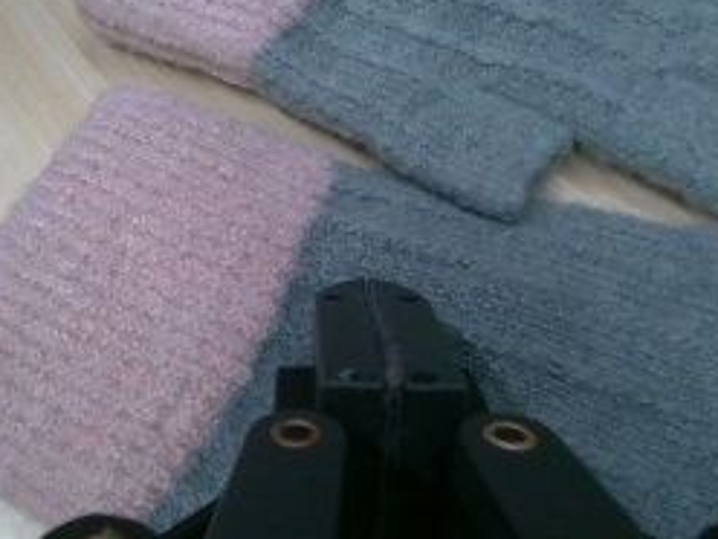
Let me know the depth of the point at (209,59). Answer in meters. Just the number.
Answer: 0.137
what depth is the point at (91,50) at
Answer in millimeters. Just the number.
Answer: 153
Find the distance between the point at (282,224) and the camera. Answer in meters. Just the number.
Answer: 0.121
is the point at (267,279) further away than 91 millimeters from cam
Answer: yes
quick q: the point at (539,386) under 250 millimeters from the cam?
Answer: yes
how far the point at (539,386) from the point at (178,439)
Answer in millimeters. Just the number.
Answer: 57
